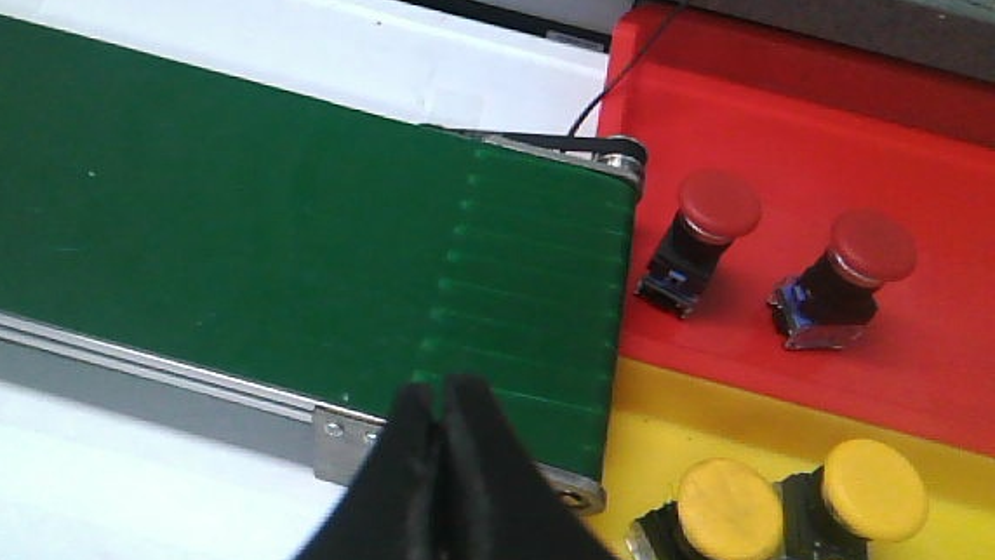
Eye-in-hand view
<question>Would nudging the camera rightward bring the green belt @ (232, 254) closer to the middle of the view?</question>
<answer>no</answer>
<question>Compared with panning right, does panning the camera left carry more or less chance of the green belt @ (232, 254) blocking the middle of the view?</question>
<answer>more</answer>
